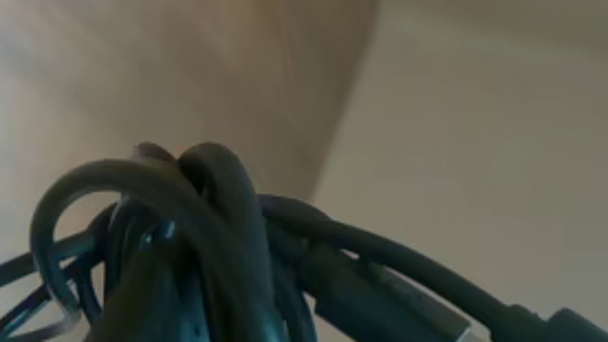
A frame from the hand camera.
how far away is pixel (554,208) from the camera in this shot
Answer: 83.1 cm
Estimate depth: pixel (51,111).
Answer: 43.9 cm
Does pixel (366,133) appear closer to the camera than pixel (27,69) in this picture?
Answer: No
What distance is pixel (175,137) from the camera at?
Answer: 57.7 cm
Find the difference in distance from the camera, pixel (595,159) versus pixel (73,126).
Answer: 36.6 cm
